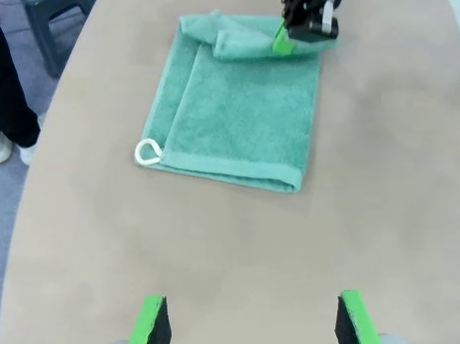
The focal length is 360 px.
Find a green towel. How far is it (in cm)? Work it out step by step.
Location: (230, 120)
Edge pixels: (159, 82), (312, 111)
Apparent size = sqrt((312 - 159)^2 + (111 - 82)^2) = 156 px
Real size ≈ 18.9 cm
Depth = focal length * real size / apparent size = 360 * 18.9 / 156 = 43.6 cm
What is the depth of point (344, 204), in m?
0.394
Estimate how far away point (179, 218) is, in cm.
37.2
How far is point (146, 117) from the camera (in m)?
0.402
